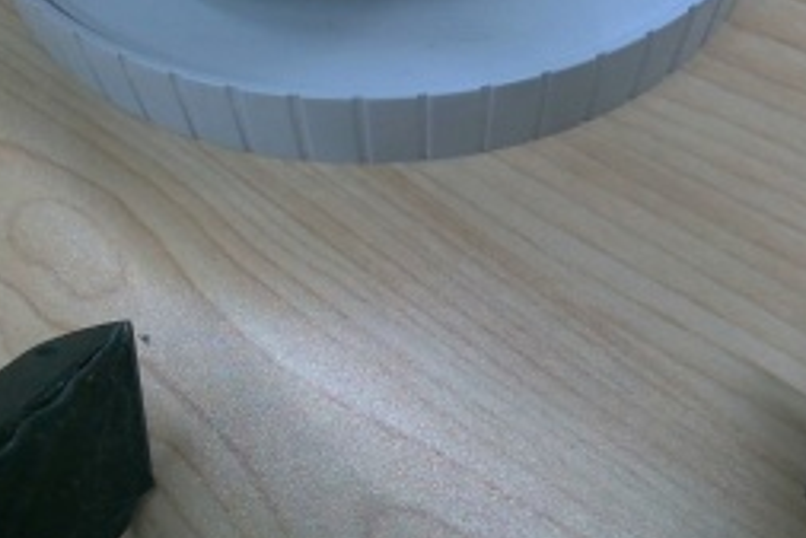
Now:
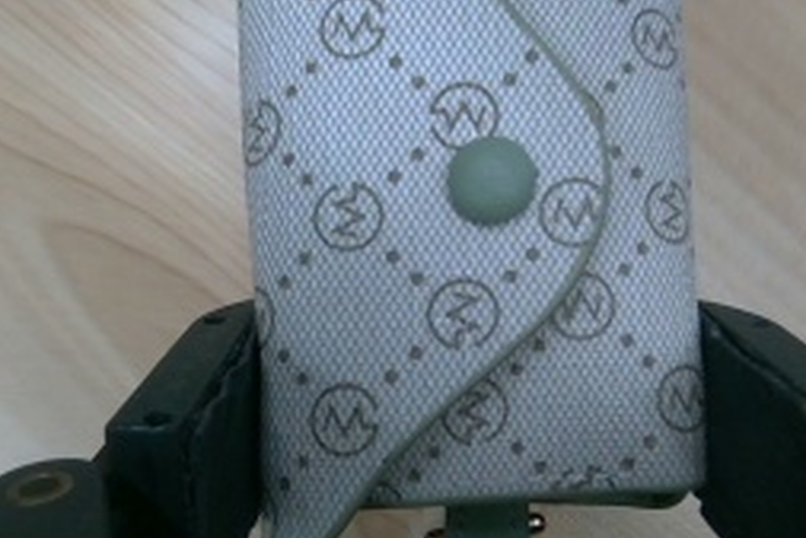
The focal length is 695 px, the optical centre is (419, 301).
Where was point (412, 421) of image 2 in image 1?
out of view
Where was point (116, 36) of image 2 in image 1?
[593, 353]
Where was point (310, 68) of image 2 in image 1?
out of view
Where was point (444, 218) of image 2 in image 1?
out of view
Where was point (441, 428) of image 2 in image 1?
out of view
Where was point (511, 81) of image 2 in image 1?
out of view
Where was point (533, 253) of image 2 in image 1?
out of view
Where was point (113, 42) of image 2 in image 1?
[590, 362]
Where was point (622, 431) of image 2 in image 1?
out of view
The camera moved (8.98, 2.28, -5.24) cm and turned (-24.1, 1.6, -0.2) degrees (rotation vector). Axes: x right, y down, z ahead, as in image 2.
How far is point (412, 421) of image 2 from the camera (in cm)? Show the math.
Match in image 1: out of view, so can't triangulate
Depth ≈ 8.2 cm
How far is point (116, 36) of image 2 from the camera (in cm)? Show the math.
Match in image 1: (593, 353)
Lens distortion: small
Without the rotation = (593, 353) rotated by (24.1, -1.6, 0.2) degrees = (582, 52)
Parallax in x = 582 - 116 = 466 px
Pixels from centre = 582 - 419 = 163 px
Depth = (focal length × move right - pixels from centre × move ahead) / parallax = (695 × 8.98 - 163 × (-5.24)) / 466 = (6241.1 - (-854.12)) / 466 = 7095.22 / 466 = 15.2 cm
